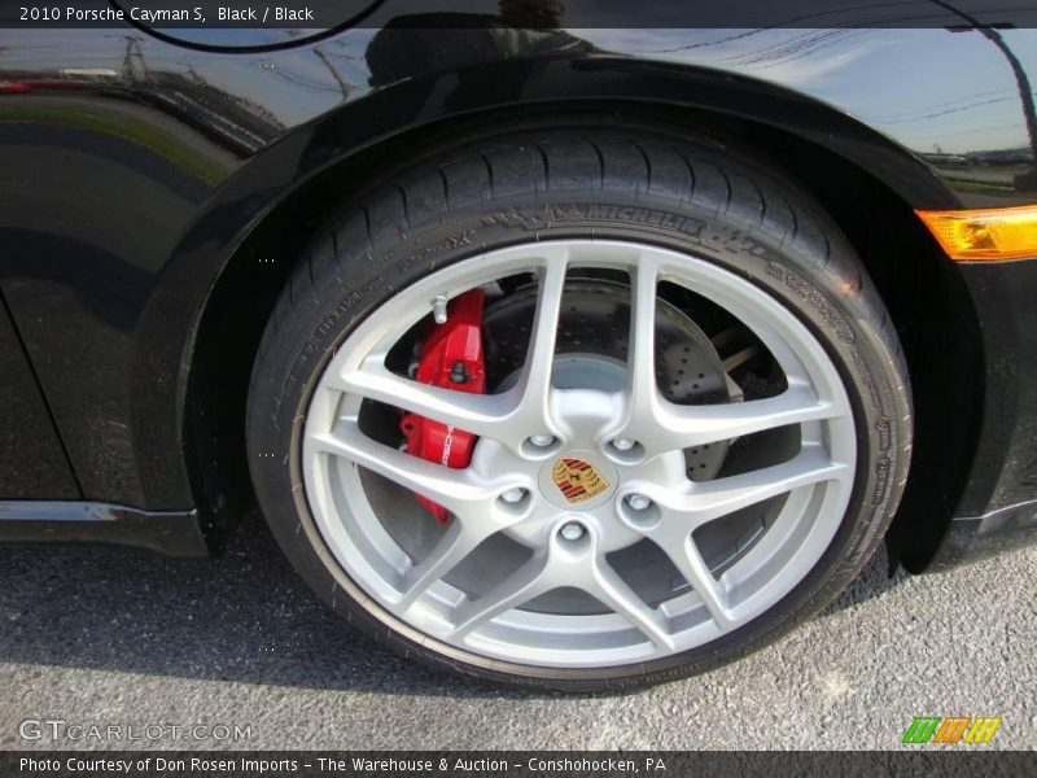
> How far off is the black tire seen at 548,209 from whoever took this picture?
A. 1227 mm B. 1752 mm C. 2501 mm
A. 1227 mm
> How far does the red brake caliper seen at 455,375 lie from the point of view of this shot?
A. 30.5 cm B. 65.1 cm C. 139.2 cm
C. 139.2 cm
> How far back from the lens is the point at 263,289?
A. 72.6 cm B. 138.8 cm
B. 138.8 cm
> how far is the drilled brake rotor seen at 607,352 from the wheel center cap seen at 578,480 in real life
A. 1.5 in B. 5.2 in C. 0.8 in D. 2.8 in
B. 5.2 in
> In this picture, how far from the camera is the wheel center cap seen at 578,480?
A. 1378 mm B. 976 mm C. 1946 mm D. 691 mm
A. 1378 mm
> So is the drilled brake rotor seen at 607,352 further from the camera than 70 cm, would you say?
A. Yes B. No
A. Yes
